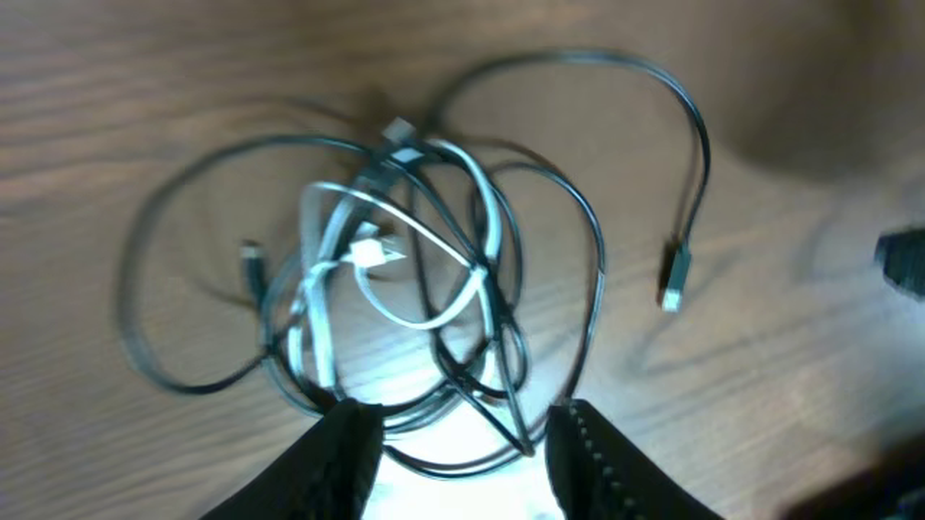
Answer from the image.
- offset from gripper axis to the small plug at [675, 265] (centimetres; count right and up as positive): 14, -6
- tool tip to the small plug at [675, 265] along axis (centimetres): 20
